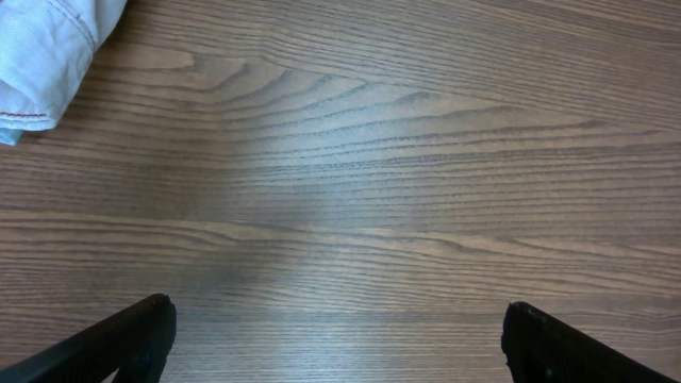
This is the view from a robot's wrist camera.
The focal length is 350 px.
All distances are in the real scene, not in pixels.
Question: I'd like to know the distance between the spot at (435, 309) and the spot at (153, 243).
Answer: ~0.24 m

Question: The spot at (435, 309) vs the spot at (159, 128): how much deeper into the scene is the first?
Answer: ~0.06 m

Question: What distance separates the spot at (277, 262) from the camera?
Answer: ~0.28 m

Question: I need to know which of the spot at (560, 284) and the spot at (153, 243) is farther from the camera.
Answer: the spot at (560, 284)

